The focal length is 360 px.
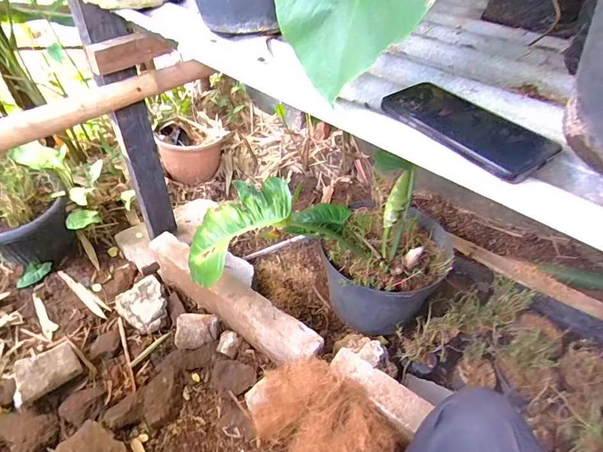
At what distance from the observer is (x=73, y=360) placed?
0.907m

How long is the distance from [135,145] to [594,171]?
101.1 centimetres

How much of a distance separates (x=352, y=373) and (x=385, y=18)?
0.704 meters

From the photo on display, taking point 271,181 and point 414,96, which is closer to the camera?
point 414,96

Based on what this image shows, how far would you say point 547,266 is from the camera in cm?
115.0

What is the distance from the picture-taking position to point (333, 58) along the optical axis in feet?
1.288

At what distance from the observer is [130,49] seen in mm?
858

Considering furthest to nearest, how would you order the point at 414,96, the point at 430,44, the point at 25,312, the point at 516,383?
the point at 25,312
the point at 516,383
the point at 430,44
the point at 414,96

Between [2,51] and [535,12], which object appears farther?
[2,51]

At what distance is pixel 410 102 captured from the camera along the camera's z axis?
401mm

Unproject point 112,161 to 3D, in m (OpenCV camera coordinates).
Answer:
(-0.773, -0.262, 1.482)

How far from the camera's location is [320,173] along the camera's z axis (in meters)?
1.564

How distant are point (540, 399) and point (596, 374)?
15.9 cm

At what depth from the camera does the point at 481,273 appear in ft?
3.775

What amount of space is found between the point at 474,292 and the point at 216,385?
2.421ft

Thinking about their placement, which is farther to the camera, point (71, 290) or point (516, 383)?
point (71, 290)

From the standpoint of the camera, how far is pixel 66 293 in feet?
3.592

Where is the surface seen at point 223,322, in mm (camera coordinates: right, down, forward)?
(-226, 281, 1056)

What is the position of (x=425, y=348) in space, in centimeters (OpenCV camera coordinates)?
(32.9, 32.6, 96.1)

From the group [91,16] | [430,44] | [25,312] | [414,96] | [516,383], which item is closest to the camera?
[414,96]

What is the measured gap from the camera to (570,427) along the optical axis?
80.8 cm

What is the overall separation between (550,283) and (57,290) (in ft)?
5.020

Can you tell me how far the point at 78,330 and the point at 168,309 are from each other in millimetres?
247
